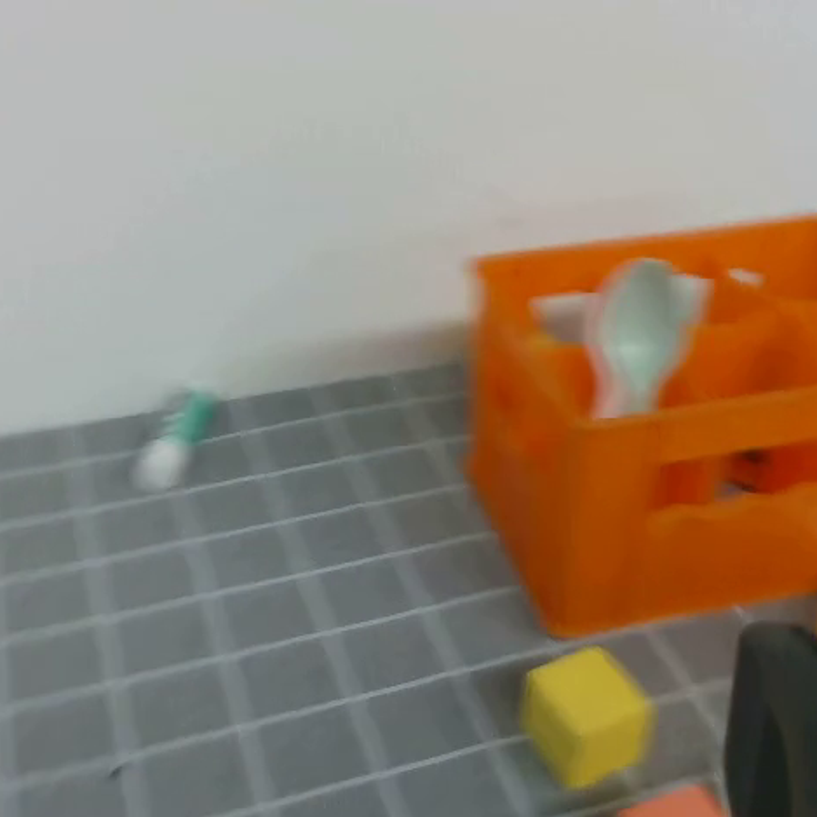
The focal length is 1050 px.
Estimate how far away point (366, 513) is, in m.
0.540
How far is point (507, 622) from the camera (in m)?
0.487
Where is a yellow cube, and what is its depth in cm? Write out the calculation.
Pixel: (584, 715)
Edge pixels: (552, 660), (623, 770)
Span in the image = sqrt((623 - 552)^2 + (770 - 660)^2) = 131 px
Actual span: about 5.1 cm
Depth = focal length * actual span / span in the image = 1050 * 5.1 / 131 = 40.9 cm
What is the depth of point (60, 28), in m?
0.460
